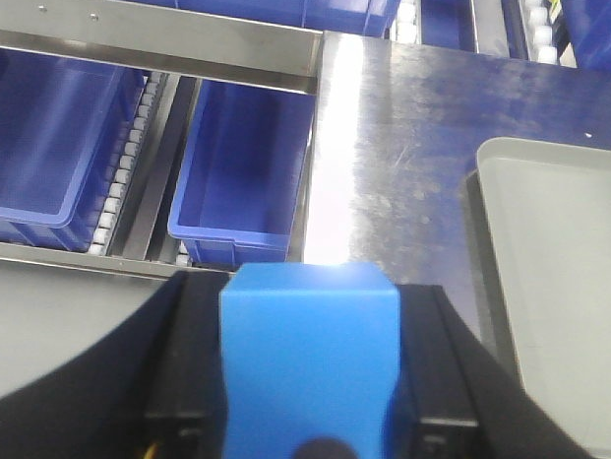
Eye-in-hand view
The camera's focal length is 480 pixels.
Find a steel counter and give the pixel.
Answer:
(x=386, y=142)
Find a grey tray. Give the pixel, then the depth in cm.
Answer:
(x=563, y=279), 35.3 cm
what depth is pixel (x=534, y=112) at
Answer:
46.4 cm
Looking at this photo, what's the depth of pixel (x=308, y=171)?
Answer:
39.2 cm
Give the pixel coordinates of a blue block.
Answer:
(x=310, y=359)
